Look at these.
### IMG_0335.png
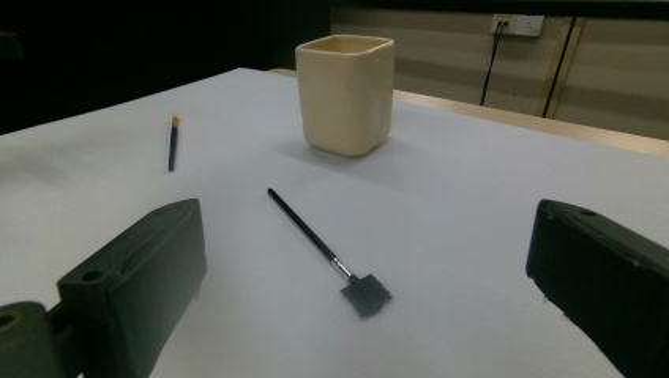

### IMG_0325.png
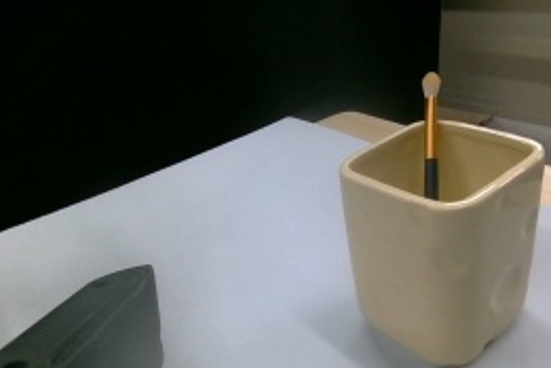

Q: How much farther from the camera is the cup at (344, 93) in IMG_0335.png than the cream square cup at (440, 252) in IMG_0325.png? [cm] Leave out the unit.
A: 12
